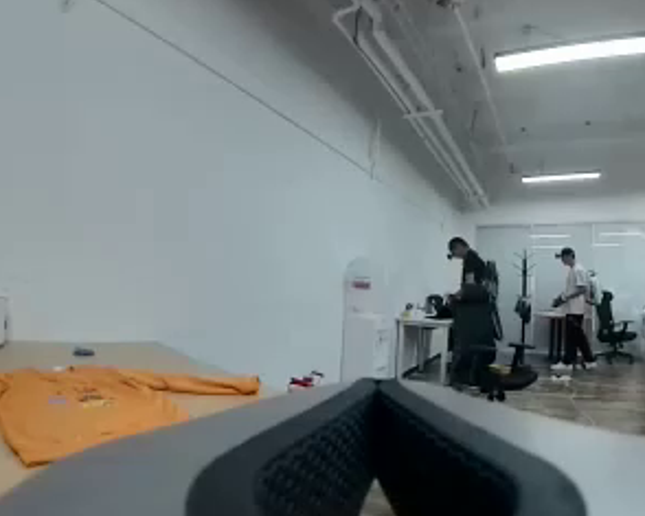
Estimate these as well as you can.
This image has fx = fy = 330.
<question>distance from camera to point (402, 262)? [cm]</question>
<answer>375 cm</answer>
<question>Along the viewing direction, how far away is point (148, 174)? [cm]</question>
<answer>139 cm</answer>
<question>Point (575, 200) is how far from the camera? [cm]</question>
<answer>457 cm</answer>
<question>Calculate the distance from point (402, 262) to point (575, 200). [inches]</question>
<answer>140 in</answer>
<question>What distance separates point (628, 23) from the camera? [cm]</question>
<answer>190 cm</answer>
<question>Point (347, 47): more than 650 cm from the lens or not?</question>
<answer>No</answer>
